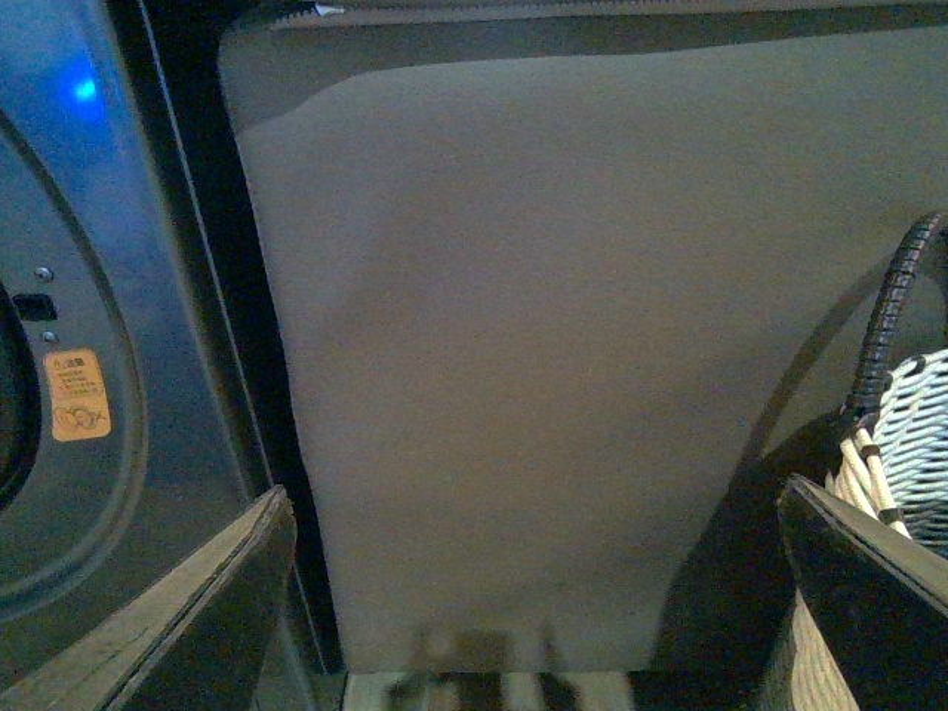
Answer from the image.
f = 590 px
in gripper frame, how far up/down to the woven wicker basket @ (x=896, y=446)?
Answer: down: 15.4 cm
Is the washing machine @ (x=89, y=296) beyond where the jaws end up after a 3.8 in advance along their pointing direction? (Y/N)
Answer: Y
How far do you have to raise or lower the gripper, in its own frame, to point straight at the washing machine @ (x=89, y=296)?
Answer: down: 5.8 cm
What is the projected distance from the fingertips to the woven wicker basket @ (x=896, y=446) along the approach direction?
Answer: 20.9 cm
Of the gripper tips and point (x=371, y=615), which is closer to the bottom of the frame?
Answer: point (x=371, y=615)
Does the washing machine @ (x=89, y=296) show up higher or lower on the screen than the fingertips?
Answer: higher
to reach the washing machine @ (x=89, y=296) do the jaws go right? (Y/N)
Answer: N
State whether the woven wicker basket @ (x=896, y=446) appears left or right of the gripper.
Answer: right
